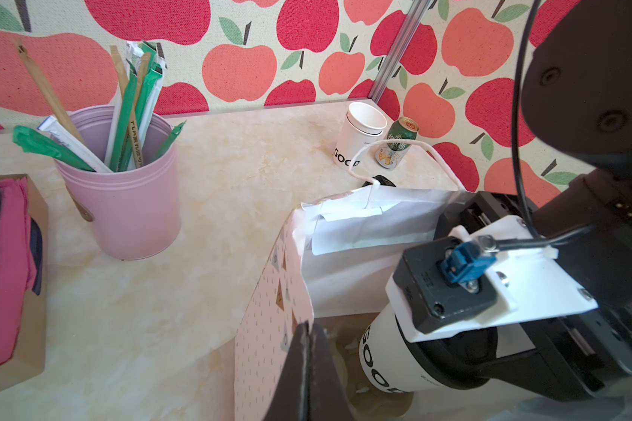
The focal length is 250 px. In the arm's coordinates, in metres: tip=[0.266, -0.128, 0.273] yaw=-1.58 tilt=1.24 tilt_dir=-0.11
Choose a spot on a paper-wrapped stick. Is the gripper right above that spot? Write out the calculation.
Paper-wrapped stick: at (35, 71)
Where the gripper would land: (261, 387)
Offset right in the picture ≈ -0.232 m
Offset up in the picture ≈ 0.200 m
Picture right, in the arm's axes = (cos(yaw), sin(yaw)) = (cos(-1.58), sin(-1.58)) = (-0.009, -1.000)
Picture up, in the arm's axes = (-sin(yaw), cos(yaw)) = (1.000, -0.009)
Move = offset right × picture right + offset up × picture up = -0.232 × (-0.009, -1.000) + 0.200 × (1.000, -0.009) = (0.202, 0.230) m
Goal = tip + move = (0.266, -0.128) + (0.202, 0.230) = (0.468, 0.102) m
Length of the move = √(0.202² + 0.230²) = 0.306 m
Lined up (within 0.02 m)? 0.306 ≥ 0.02, so no
